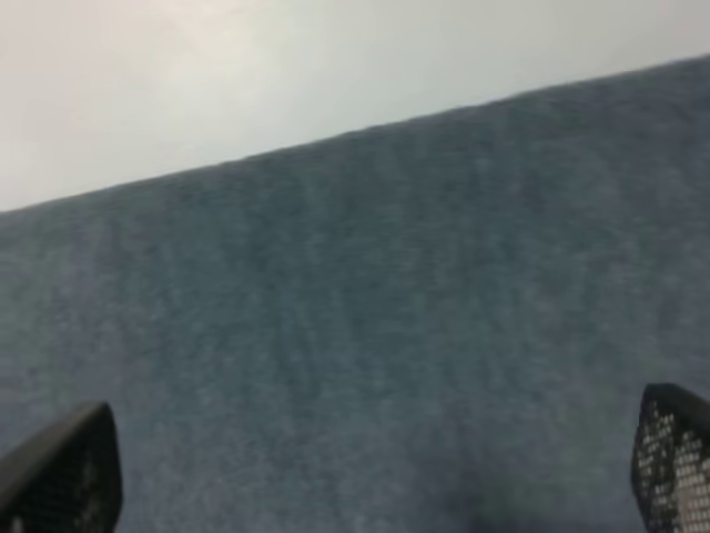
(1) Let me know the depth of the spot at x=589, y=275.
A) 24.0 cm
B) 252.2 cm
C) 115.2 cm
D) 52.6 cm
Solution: A) 24.0 cm
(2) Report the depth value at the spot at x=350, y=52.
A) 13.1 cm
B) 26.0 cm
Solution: B) 26.0 cm
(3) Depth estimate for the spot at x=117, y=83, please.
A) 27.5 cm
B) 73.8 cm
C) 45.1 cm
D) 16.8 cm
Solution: A) 27.5 cm
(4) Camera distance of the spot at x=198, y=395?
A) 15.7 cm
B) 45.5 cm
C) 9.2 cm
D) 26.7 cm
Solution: D) 26.7 cm
